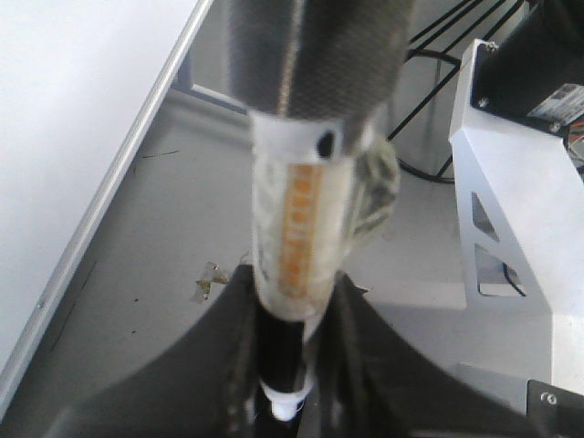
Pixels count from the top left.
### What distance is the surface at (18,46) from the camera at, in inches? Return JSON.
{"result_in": 12.2}

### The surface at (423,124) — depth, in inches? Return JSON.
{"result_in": 52.3}

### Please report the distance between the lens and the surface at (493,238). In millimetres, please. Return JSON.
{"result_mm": 456}

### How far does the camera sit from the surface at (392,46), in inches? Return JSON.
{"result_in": 2.7}

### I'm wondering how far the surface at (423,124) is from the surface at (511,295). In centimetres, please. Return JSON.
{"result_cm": 90.7}

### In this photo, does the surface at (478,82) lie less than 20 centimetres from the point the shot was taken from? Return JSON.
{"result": false}

